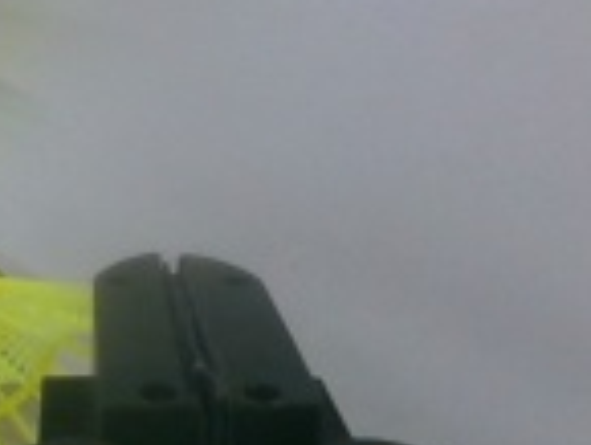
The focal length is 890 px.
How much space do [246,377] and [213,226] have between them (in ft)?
0.398

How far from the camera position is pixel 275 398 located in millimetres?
84

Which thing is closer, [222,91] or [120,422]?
[120,422]

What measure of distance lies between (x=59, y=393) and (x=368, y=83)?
17.1 cm

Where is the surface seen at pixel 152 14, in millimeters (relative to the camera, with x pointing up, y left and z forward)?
(60, 41, 257)

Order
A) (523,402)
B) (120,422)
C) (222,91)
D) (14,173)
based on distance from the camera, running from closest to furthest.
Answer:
1. (120,422)
2. (523,402)
3. (14,173)
4. (222,91)

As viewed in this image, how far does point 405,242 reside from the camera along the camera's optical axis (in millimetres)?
208

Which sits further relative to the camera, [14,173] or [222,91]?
[222,91]

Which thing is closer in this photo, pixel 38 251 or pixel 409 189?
pixel 38 251

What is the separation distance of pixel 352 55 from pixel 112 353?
0.583 feet

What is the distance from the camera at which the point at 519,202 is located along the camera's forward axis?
0.220 m

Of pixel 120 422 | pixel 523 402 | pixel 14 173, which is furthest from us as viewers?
pixel 14 173

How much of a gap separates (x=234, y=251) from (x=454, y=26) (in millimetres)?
103

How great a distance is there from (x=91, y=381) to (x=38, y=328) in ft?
0.235

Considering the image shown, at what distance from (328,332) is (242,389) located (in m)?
0.106

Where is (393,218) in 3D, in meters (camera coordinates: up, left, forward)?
(0.001, -0.021, 0.213)

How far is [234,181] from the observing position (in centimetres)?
21.6

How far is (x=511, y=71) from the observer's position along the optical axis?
252mm

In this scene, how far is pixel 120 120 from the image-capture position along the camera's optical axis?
0.740 ft

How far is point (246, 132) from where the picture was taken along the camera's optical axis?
227 millimetres

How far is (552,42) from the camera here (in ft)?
0.860

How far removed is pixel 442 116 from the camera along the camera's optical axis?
0.782 feet

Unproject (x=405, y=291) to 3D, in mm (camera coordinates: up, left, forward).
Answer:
(-15, -22, 199)
